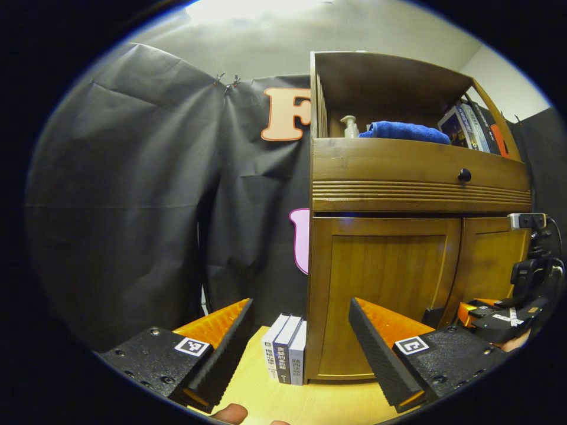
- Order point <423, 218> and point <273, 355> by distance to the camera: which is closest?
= point <423, 218>
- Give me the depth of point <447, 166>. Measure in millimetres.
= 222
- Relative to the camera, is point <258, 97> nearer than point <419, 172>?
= Nope.
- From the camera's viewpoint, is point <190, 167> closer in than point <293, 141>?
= Yep.
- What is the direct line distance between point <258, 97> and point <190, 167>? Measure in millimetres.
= 504
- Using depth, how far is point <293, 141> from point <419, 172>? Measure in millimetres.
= 538
